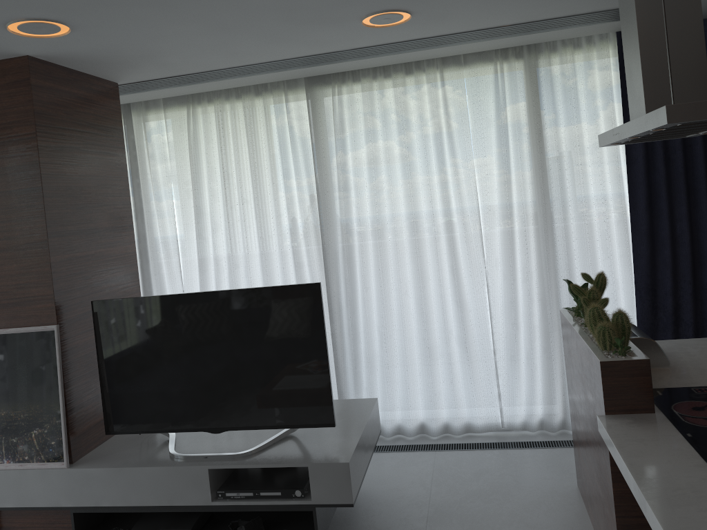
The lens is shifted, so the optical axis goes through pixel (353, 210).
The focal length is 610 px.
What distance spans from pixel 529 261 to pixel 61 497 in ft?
9.85

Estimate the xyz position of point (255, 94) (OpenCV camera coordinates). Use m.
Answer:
(-0.71, -0.84, 4.41)

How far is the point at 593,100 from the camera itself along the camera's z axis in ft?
12.8

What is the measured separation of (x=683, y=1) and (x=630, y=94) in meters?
0.42

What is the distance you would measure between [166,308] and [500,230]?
7.27ft

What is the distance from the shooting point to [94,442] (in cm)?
323

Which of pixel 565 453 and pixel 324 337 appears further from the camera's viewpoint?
pixel 565 453

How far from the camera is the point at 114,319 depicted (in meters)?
3.14

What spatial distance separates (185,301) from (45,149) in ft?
3.43

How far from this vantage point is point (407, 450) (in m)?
4.01

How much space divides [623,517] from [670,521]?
853 mm

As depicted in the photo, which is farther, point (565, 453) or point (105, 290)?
point (565, 453)

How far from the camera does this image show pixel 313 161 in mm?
4317

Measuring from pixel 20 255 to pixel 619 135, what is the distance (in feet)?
9.48

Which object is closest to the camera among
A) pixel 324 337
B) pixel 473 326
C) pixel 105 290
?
pixel 324 337

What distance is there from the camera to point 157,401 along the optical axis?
311 cm

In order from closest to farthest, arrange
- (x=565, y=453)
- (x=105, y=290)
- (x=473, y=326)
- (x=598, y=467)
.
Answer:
(x=598, y=467) → (x=105, y=290) → (x=565, y=453) → (x=473, y=326)

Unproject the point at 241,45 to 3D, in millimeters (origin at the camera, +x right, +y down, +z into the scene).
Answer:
(-593, -880, 3245)

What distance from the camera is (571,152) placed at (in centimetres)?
396

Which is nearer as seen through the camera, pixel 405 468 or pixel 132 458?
pixel 132 458

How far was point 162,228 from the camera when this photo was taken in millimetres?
4535

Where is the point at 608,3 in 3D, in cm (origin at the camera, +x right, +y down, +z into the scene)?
(133, -108, 317)

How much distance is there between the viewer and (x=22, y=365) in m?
3.06
